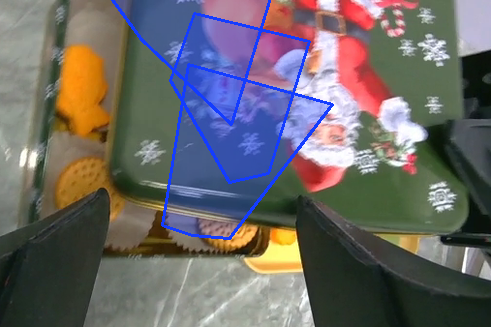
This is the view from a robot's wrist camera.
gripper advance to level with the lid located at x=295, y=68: 0.051 meters.
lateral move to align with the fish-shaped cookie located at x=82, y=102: Left by 0.082 meters.
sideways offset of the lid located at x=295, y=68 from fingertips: Right by 0.039 meters.
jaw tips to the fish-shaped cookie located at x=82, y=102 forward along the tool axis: 0.101 meters.
